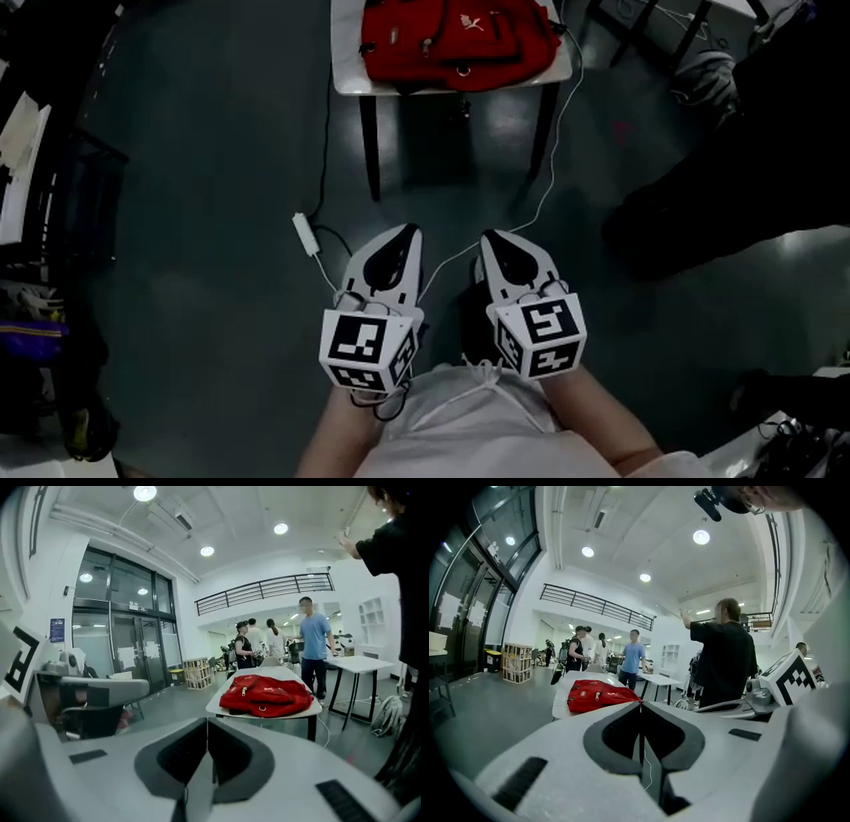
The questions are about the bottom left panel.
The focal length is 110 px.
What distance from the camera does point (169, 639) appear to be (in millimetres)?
3917

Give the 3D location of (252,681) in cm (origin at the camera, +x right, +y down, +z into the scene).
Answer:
(22.8, 14.7, 58.9)

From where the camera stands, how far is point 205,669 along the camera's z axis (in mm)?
3334

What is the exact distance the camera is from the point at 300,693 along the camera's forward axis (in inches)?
19.73

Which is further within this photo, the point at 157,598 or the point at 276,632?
the point at 157,598

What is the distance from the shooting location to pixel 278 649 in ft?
7.699

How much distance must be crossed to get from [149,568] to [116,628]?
8.340ft

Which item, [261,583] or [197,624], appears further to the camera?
[197,624]

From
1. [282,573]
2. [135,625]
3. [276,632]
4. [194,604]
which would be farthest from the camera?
[194,604]

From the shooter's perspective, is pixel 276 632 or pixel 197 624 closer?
pixel 276 632

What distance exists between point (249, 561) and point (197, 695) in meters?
5.458

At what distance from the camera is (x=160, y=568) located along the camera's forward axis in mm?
3339

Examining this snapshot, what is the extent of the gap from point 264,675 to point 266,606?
149.22 inches

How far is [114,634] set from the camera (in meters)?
2.291

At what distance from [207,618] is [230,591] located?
1484 mm

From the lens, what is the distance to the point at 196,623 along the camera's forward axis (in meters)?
5.000

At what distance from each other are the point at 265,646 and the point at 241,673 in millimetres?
1629

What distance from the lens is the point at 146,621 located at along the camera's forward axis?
3.172 meters

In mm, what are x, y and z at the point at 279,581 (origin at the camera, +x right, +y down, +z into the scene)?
(2605, -2780, 3599)

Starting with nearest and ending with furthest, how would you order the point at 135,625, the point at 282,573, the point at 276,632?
the point at 276,632
the point at 135,625
the point at 282,573

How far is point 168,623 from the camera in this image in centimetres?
398.6

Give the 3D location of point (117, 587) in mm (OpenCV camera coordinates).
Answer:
(-2530, -1893, 2375)

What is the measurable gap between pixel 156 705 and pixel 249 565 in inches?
233.16
